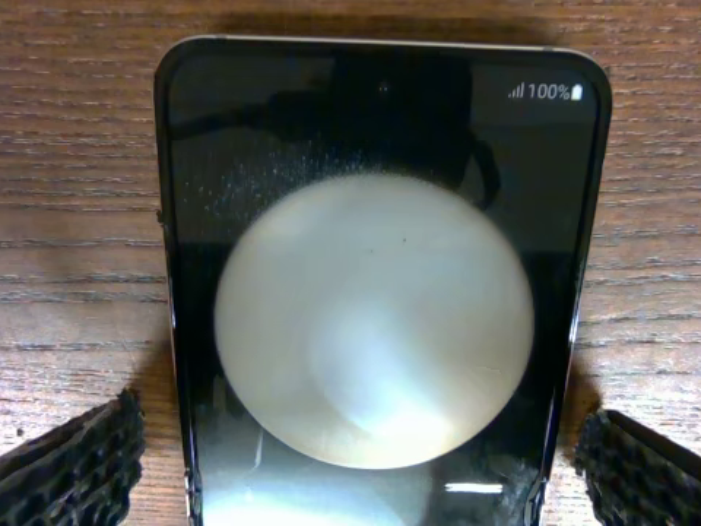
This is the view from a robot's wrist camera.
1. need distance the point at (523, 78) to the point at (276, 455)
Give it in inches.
~3.1 in
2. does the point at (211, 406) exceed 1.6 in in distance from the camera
yep
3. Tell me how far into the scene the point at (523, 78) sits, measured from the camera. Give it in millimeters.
~72 mm
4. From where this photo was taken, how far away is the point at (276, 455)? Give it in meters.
~0.092 m
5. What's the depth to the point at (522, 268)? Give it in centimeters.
~8.0 cm
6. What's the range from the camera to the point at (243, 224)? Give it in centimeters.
~8.0 cm
